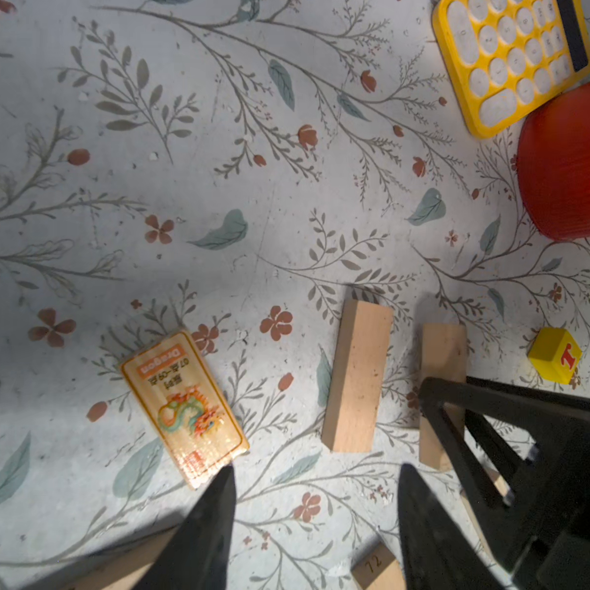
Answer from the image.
1. Suppose the yellow calculator were carried across to the other side of the gripper. Would the gripper then be to the left of it, as the camera sees it? Return JSON.
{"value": "no"}
2. Suppose the yellow calculator is slid to the right in the camera's view while the gripper stays still. Relative to the gripper, is the yellow calculator moving away from it or toward it? Return JSON.
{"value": "away from it"}
